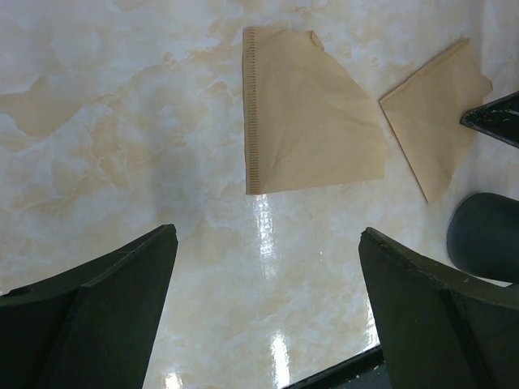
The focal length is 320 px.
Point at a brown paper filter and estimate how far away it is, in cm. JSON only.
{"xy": [314, 134], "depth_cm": 23.1}
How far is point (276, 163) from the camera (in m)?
0.229
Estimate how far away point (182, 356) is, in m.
0.229
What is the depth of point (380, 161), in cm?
25.3
